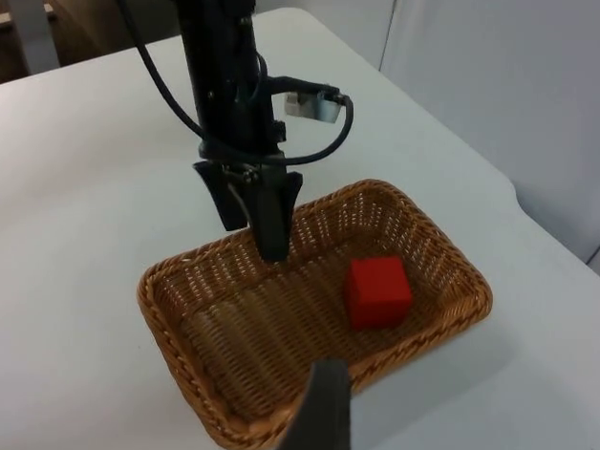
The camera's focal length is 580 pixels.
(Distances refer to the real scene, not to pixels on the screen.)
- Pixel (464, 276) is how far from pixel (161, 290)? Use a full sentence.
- Measured in 3D, the distance from pixel (161, 290) to pixel (464, 276) is 29.2 cm.
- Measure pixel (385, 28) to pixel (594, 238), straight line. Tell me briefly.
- Pixel (385, 28) and pixel (594, 238) sit about 41.2 cm from each other.
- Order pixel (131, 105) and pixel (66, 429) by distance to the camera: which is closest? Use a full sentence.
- Out of pixel (131, 105) and pixel (66, 429), closest to the camera is pixel (66, 429).
